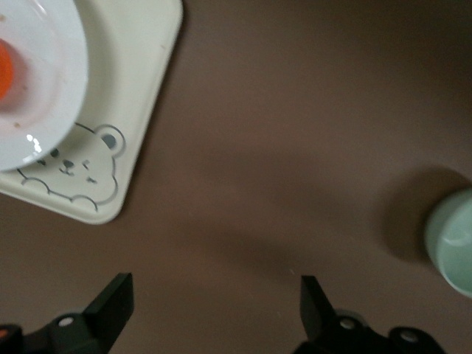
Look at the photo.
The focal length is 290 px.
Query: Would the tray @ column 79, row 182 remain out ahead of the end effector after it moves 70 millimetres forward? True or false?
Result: True.
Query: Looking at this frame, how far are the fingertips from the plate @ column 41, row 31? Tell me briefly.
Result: That's about 290 millimetres.
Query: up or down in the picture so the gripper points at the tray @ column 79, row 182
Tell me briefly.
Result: Move up in the image.
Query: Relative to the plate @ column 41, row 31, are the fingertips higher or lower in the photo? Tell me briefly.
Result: The fingertips are lower in the photo.
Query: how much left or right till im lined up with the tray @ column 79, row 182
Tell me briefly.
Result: Maybe 164 millimetres left.
